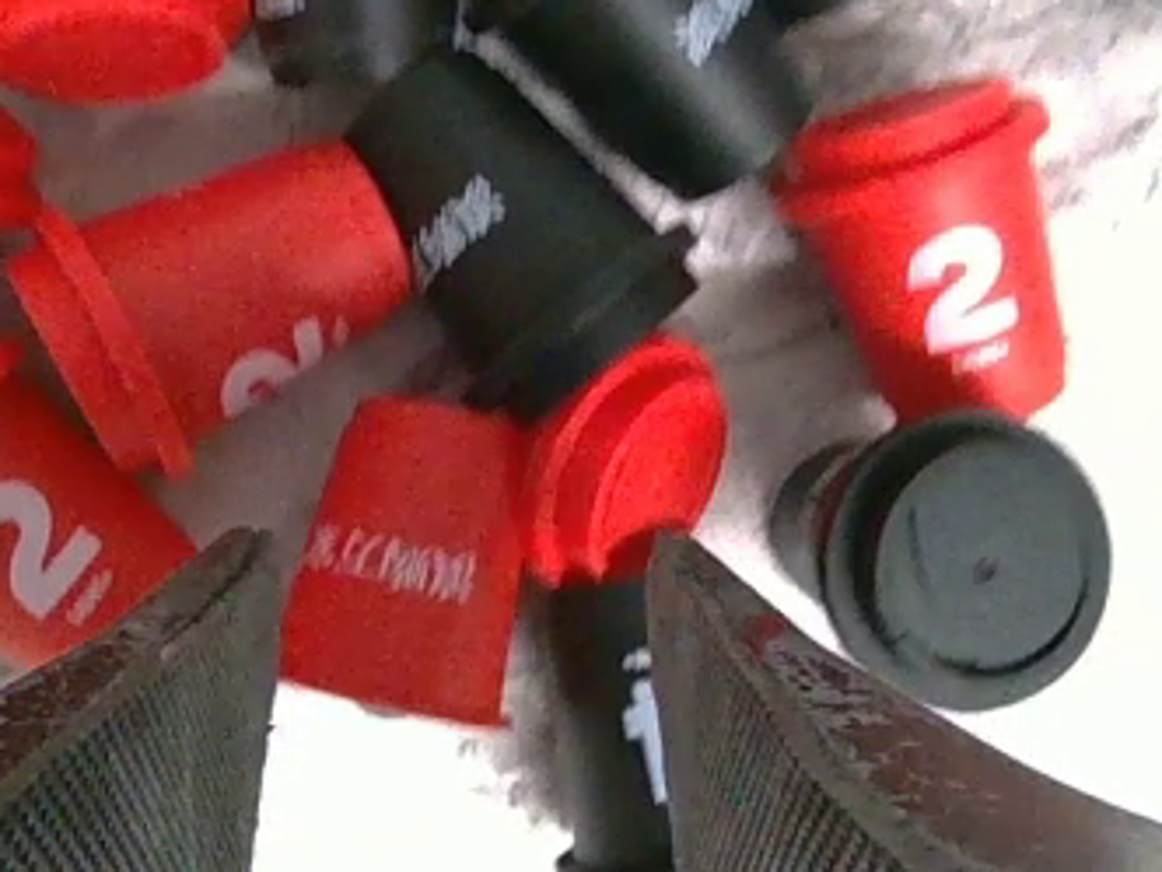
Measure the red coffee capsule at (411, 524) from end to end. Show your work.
Real span ≈ 3.6 cm
Endpoints: (388, 706), (427, 404)
Span in pixels = sqrt((427 - 388)^2 + (706 - 404)^2) = 305 px
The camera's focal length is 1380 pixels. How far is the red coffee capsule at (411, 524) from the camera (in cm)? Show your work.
Distance = focal length * real span / span in pixels = 1380 * 3.6 / 305 = 16.3 cm
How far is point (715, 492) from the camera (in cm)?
19.9
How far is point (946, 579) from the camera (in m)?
0.162
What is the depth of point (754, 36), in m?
0.172
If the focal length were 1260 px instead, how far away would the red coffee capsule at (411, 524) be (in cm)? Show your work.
Distance = focal length * real span / span in pixels = 1260 * 3.6 / 305 = 14.9 cm
